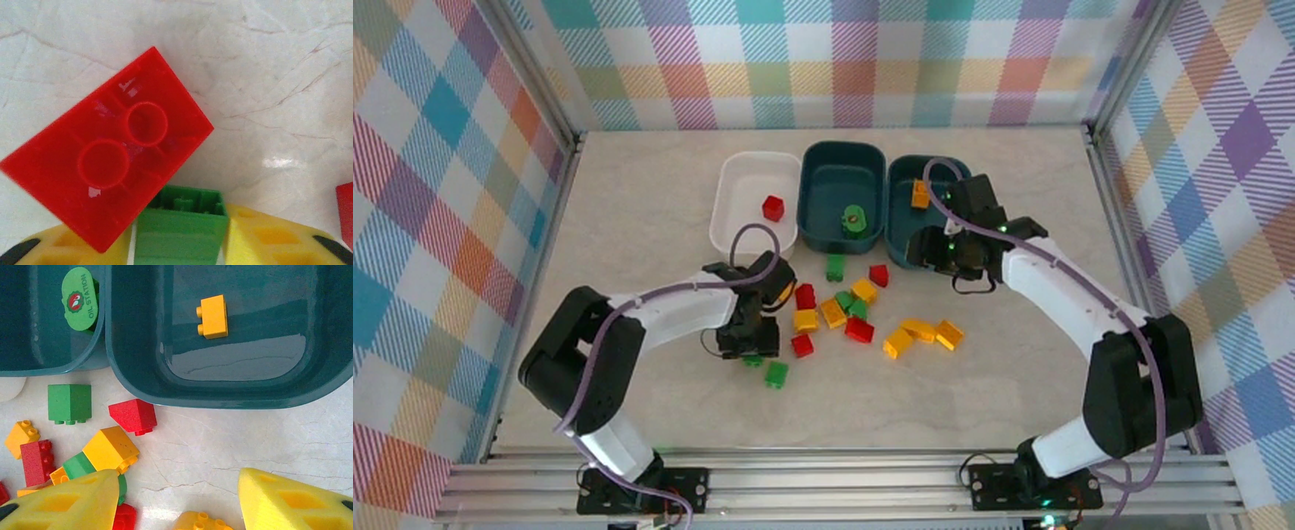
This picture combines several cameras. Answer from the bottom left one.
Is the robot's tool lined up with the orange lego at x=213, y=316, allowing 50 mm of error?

no

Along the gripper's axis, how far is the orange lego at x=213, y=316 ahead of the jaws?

I'd say 12.6 cm.

